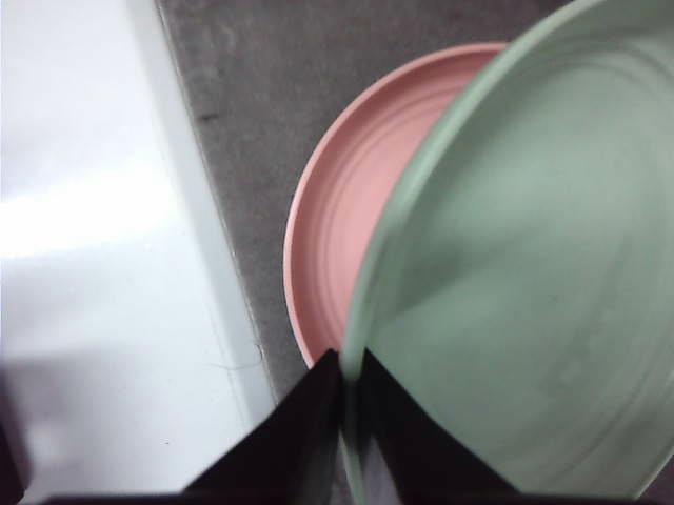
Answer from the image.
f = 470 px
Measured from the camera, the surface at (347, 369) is 4.2 in away.
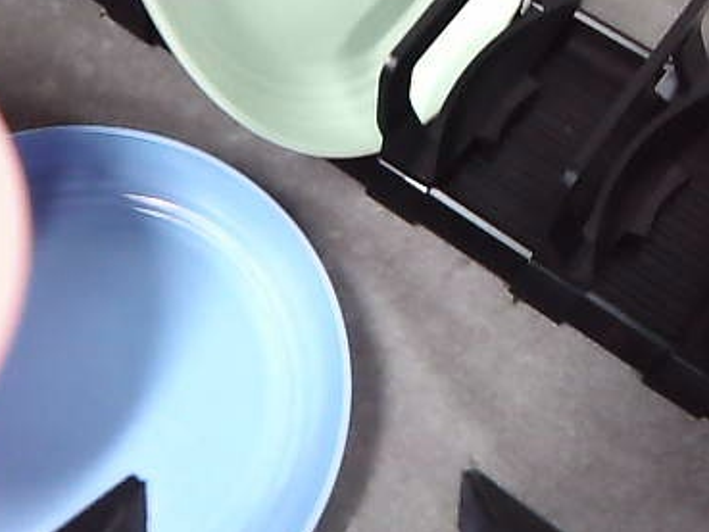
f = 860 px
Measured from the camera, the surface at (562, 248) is 12.4 in away.
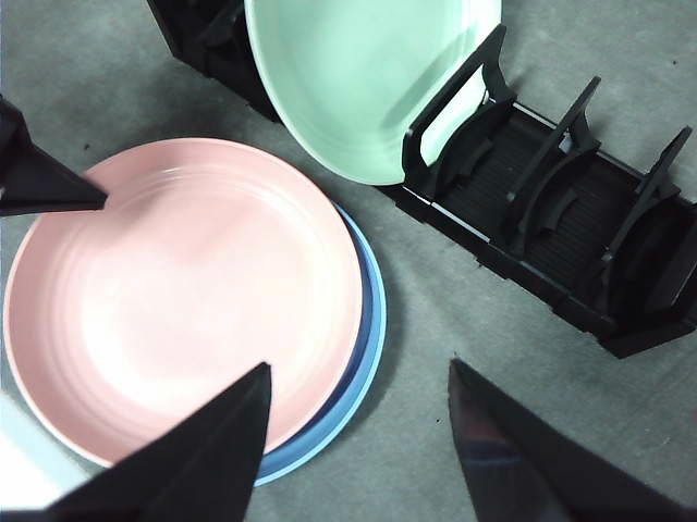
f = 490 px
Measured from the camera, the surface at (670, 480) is 11.2 in away.
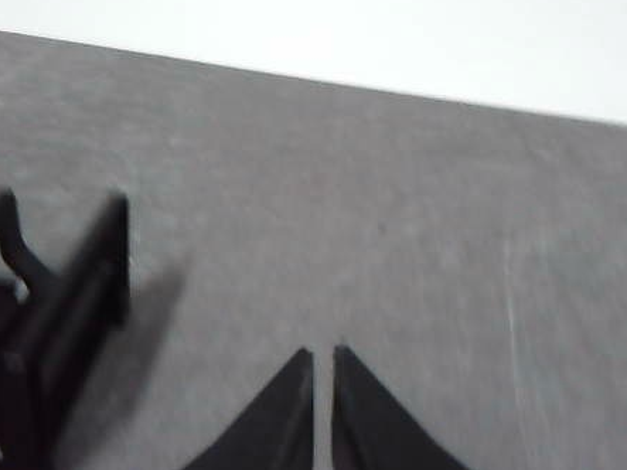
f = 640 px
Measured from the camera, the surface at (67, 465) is 10.6 in away.
